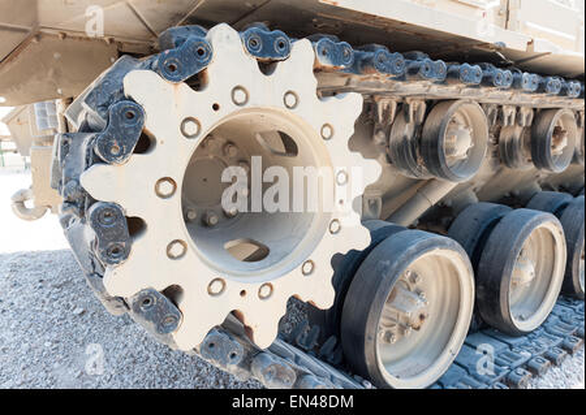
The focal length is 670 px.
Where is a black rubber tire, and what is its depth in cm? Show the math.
Pixel: (378, 294)
Edges: (348, 362), (412, 230)
Span in pixels = sqrt((412 - 348)^2 + (362 - 230)^2) = 147 px
Actual span ≈ 52.3 cm
Distance from the camera = focal length * actual span / span in pixels = 670 * 52.3 / 147 = 238.4 cm
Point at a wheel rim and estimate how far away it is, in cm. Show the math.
Pixel: (426, 320)
Edges: (399, 387), (452, 251)
Span in pixels = sqrt((452 - 399)^2 + (387 - 251)^2) = 146 px
Actual span ≈ 58.9 cm
Distance from the camera = focal length * actual span / span in pixels = 670 * 58.9 / 146 = 270.3 cm
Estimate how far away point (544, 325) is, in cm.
329.3
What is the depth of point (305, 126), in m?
1.962
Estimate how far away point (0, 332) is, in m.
2.427
